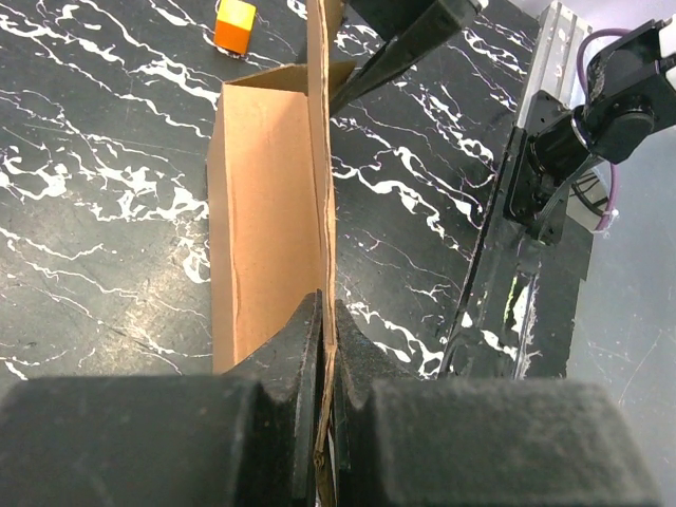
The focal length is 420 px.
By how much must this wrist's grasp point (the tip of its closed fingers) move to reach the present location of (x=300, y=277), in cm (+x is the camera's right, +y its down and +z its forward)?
(-1.4, -0.8, 6.5)

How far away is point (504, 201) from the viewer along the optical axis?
0.427m

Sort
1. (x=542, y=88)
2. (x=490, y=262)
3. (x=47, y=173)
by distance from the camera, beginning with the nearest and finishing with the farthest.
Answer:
1. (x=47, y=173)
2. (x=490, y=262)
3. (x=542, y=88)

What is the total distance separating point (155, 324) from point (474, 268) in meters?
0.278

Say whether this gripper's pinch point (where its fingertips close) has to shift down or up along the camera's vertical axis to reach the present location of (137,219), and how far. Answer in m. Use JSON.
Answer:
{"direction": "up", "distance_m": 0.045}

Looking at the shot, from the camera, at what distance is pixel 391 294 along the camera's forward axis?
0.343 m

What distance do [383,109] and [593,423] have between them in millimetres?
408

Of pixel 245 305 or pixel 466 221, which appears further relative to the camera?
pixel 466 221

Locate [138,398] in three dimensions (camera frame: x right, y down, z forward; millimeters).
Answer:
(-15, 11, 32)

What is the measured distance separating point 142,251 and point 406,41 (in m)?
0.219

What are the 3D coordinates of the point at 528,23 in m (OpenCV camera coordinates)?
(0.268, -0.314, 0.552)

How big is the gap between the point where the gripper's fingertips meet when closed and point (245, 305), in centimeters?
6.7

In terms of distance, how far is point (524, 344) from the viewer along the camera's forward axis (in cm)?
37.5

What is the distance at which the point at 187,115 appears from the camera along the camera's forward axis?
32.9 cm

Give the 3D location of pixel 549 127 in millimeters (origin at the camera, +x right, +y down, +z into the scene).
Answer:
(232, -137, 434)

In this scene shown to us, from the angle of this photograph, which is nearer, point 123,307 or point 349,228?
point 123,307

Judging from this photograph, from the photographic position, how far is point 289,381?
0.074m

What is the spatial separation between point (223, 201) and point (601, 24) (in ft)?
2.136

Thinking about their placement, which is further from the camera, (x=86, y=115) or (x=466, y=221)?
(x=466, y=221)

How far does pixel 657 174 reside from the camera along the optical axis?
0.547 meters

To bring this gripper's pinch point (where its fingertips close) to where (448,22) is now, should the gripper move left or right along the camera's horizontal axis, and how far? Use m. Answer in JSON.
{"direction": "right", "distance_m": 0.067}

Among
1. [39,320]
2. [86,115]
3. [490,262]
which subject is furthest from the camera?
[490,262]

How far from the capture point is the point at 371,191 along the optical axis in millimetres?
369

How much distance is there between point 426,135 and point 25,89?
337mm

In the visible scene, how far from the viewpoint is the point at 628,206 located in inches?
19.75

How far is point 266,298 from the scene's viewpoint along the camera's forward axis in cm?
20.7

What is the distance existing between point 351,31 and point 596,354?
0.409m
